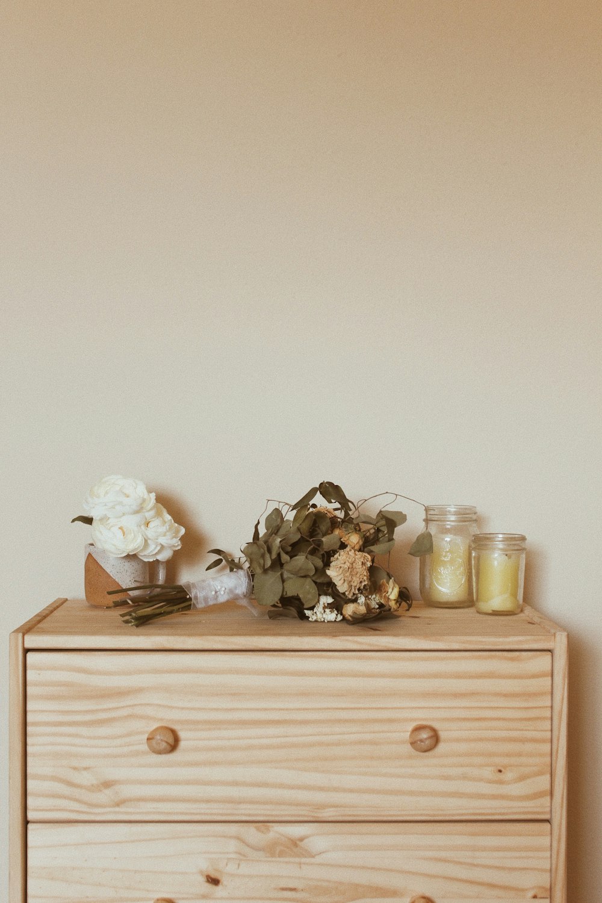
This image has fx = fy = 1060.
I'd like the real length of the clear glass jar seen at (448, 556), please. Give it in m. Leave out the unit.
0.13
Figure out the length of the speckled ceramic vase seen at (115, 574). Give it in m. Leave out the unit.
0.10
Quick question, how long is the dried flower bouquet seen at (311, 561), in m? Leave out the unit.
0.36
In the real world, how wide is the white rose bouquet seen at (129, 520), in m? Leave out the unit.
0.12
width of the bouquet stem bundle seen at (153, 602), in m? Leave out the unit.
0.04
Depth of the white rose bouquet seen at (129, 520) from the viewer, in m? Leave out the unit.
1.25
Estimate the camera's range to the bouquet stem bundle seen at (153, 602). Give it in m. Leave out the unit.
1.22
I'm curious how wide the clear glass jar seen at (448, 556) is. Give it in m. Leave out the unit.
0.06
